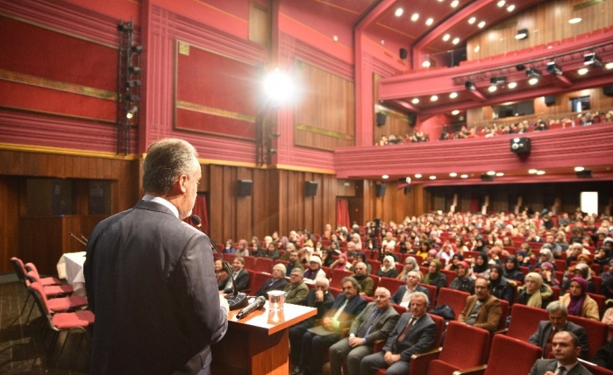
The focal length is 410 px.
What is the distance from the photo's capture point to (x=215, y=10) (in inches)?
441

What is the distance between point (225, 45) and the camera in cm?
1138

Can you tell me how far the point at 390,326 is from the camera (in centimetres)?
392

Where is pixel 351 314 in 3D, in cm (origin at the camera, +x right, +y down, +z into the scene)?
(48, 135, 442)

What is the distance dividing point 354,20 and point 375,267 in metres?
11.5

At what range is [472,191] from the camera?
840 inches

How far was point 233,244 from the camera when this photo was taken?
10178 mm

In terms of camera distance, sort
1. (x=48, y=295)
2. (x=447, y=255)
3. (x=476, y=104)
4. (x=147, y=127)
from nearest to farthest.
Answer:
(x=48, y=295)
(x=447, y=255)
(x=147, y=127)
(x=476, y=104)

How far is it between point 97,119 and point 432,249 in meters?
7.57

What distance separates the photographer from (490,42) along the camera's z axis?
20.0 meters

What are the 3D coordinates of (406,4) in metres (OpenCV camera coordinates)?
(3.87, -7.08, 16.04)

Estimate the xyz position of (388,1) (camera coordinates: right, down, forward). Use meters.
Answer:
(3.00, -6.84, 15.22)

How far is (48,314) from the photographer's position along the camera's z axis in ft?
13.8

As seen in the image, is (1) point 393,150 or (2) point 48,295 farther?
(1) point 393,150

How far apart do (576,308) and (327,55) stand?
1191 centimetres

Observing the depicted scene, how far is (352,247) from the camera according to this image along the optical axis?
7.79 metres

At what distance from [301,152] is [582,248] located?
826 centimetres

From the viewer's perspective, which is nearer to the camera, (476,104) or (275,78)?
(275,78)

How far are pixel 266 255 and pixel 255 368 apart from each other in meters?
7.21

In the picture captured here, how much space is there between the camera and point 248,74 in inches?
472

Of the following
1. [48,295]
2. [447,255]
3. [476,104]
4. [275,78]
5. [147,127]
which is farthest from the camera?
[476,104]

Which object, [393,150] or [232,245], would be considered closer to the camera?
[232,245]

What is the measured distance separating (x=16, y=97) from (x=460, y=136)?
12015mm
